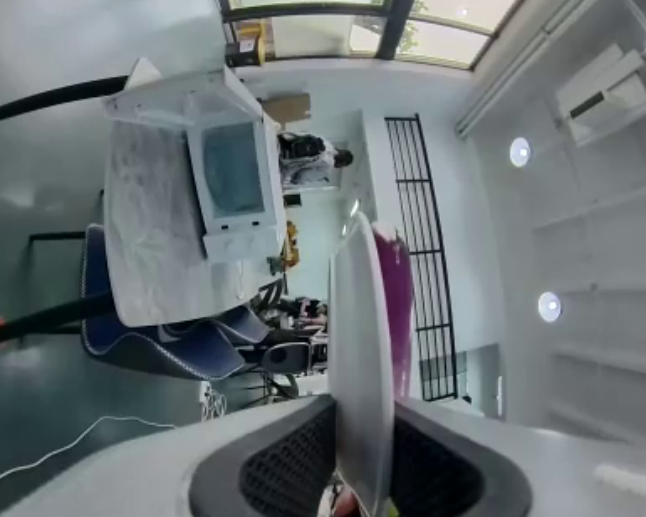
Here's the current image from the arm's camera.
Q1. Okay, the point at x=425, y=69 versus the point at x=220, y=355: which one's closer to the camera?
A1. point at x=220, y=355

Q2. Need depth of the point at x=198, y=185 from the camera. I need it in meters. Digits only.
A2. 0.74

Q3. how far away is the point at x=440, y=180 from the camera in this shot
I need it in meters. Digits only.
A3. 4.84

